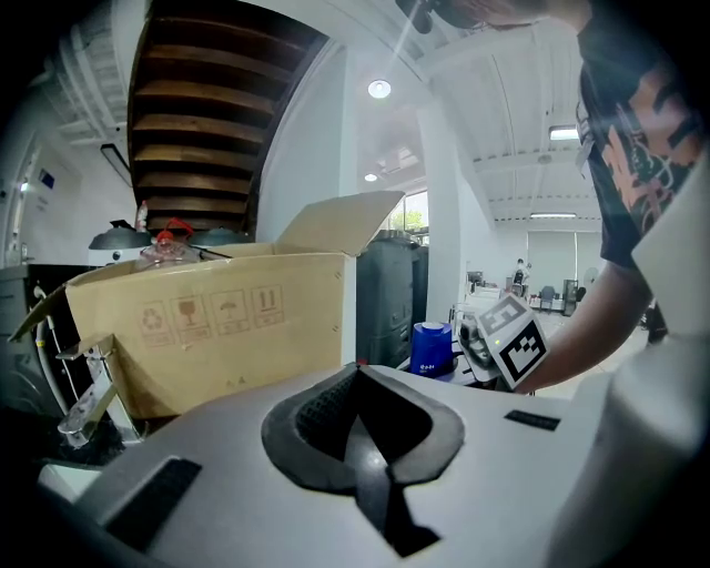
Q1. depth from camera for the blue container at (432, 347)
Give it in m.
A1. 0.189

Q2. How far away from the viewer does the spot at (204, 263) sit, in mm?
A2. 184

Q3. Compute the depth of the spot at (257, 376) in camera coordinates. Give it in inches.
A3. 10.2

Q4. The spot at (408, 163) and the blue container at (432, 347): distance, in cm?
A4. 671.6

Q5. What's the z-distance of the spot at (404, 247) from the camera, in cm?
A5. 102.4

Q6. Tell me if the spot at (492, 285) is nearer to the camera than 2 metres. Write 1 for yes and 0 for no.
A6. 0

